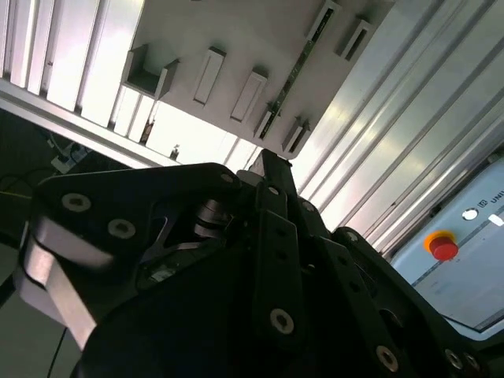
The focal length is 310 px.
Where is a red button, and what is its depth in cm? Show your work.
Location: (443, 248)
Opposite edges: (433, 239), (452, 258)
Size in pixels = sqrt((452 - 433)**2 + (258 - 239)**2) = 27 px
Real size ~ 3.1 cm
Depth = focal length * real size / size in pixels = 310 * 3.1 / 27 = 35.6 cm
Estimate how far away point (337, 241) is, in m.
0.122
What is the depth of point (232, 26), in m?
0.297
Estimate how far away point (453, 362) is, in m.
0.080
